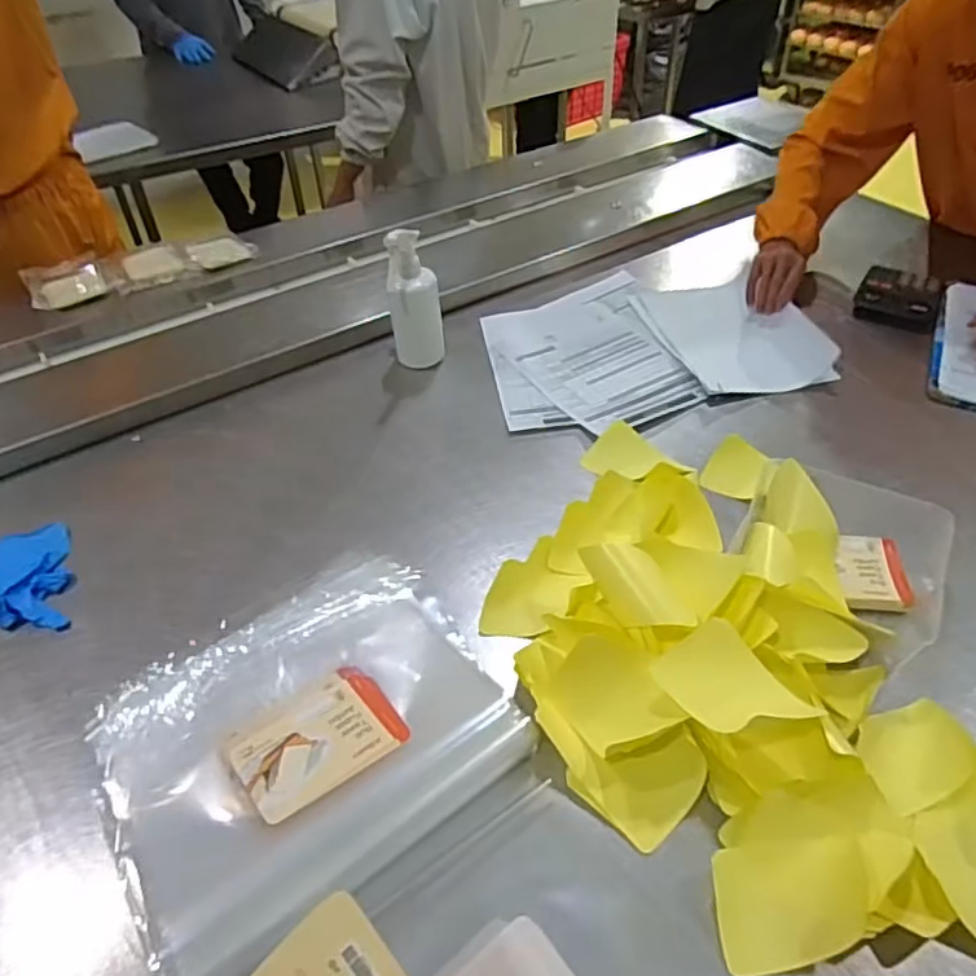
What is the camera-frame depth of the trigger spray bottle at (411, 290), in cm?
102.7
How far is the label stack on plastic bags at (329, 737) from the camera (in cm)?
63.0
